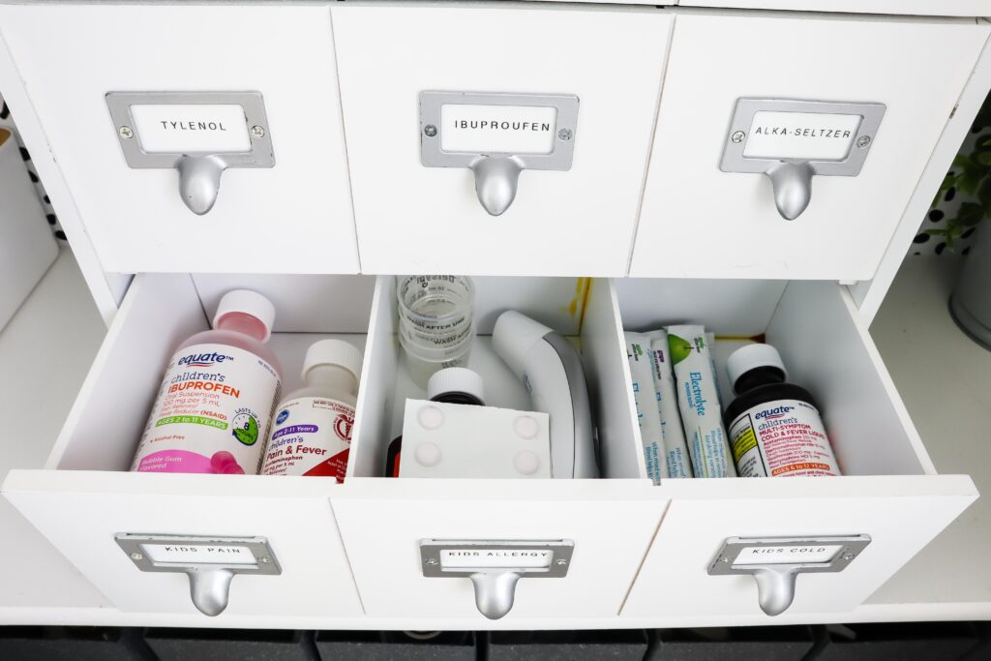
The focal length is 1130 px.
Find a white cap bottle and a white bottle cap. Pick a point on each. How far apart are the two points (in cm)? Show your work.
White cap bottle: at (216, 395), depth ≈ 58.3 cm
White bottle cap: at (334, 357), depth ≈ 63.1 cm
Offset in the image plane ≈ 5.7 cm
Depth offset = 63.1 − 58.3 = 4.8 cm
Straight-line distance = √(offset in the image plane² + depth offset²) = √(5.7² + 4.8²) = 7.5 cm
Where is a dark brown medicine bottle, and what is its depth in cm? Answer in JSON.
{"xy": [445, 394], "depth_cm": 61.9}
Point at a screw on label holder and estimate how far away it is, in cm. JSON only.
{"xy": [194, 162], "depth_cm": 51.3}
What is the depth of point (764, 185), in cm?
53.5
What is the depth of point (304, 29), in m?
0.480
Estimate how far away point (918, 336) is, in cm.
73.1
